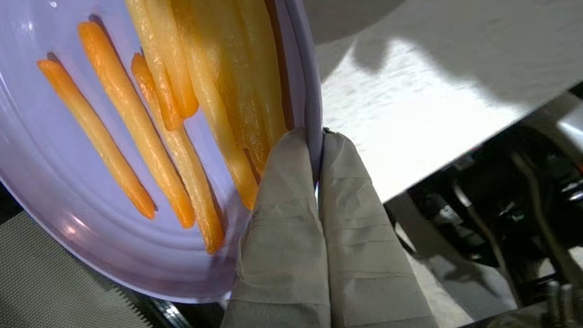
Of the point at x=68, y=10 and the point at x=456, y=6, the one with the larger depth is the point at x=456, y=6.
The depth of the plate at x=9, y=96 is 7.6 inches.
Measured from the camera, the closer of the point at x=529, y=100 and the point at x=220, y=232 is the point at x=220, y=232.
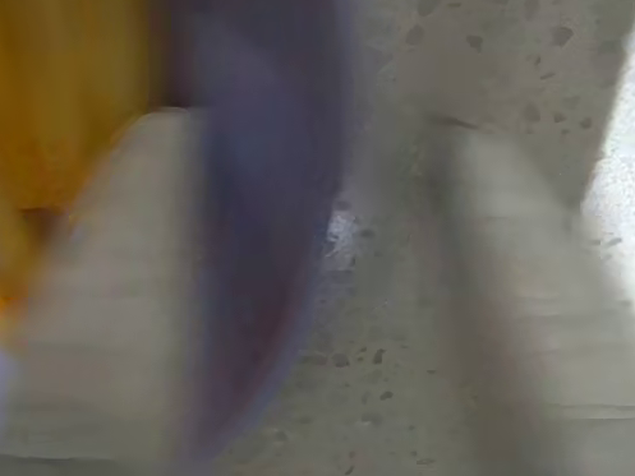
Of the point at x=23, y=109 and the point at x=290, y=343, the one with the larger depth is the point at x=290, y=343.
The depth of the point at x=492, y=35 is 4.8 inches.
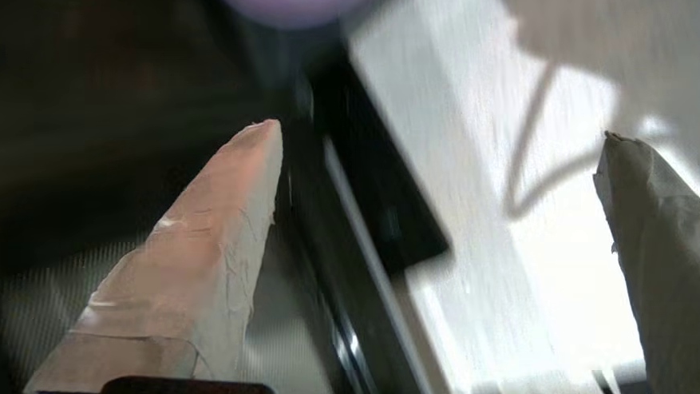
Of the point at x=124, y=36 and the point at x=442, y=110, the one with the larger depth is the point at x=124, y=36.
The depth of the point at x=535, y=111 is 10.4 inches.
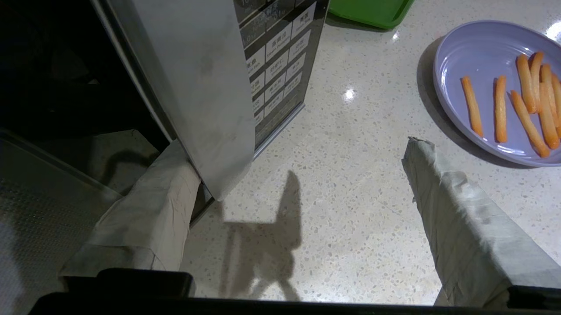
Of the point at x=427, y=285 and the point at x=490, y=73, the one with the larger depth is the point at x=490, y=73.
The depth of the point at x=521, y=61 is 13.4 inches.
